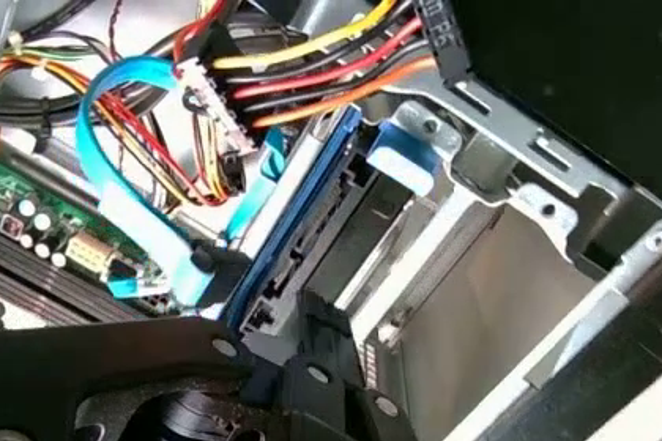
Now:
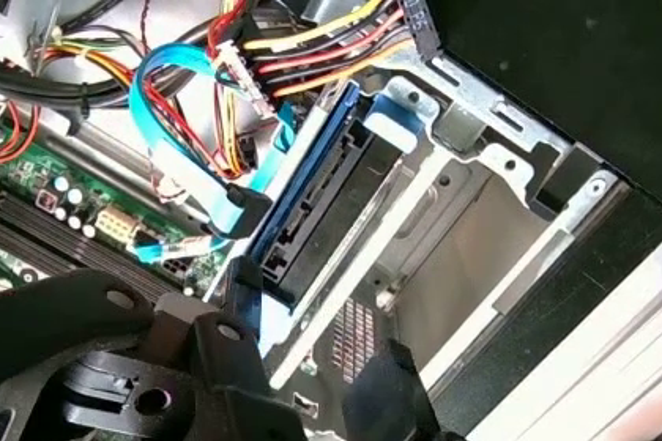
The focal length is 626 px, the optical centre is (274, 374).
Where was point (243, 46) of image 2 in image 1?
[213, 65]
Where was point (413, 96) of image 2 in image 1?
[430, 126]
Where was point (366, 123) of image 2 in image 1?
[370, 159]
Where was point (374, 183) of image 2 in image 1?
[379, 228]
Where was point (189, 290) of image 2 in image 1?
hidden
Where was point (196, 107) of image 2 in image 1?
[173, 127]
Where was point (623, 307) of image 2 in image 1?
hidden
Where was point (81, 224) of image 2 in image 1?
[49, 252]
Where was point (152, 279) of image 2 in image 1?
[131, 312]
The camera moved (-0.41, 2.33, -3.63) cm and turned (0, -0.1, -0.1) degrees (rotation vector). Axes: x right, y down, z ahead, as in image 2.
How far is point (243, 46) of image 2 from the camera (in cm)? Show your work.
Same point in image 1: (213, 65)
Lens distortion: small
Corrected for the turn = (213, 65) rotated by (0, 0.1, 0.1) degrees = (215, 65)
Parallax in x = 215 - 243 = -28 px
Pixels from centre = 215 - 274 = -59 px
Depth = (focal length × move right - pixels from centre × move ahead) / parallax = (626 × (-0.41) - (-59) × (-3.63)) / (-28) = (-256.66 - 214.17) / (-28) = -470.83 / (-28) = 16.8 cm
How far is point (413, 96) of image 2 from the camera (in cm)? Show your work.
Same point in image 1: (430, 126)
Lens distortion: small
Corrected for the turn = (430, 126) rotated by (0, 0.1, 0.1) degrees = (432, 126)
Parallax in y = 126 - 96 = 30 px
Pixels from centre = 126 - 374 = -248 px
Depth = (focal length × move down - pixels from centre × move ahead) / parallax = (626 × 2.33 - (-248) × (-3.63)) / 30 = (1458.58 - 900.24) / 30 = 558.34 / 30 = 18.6 cm
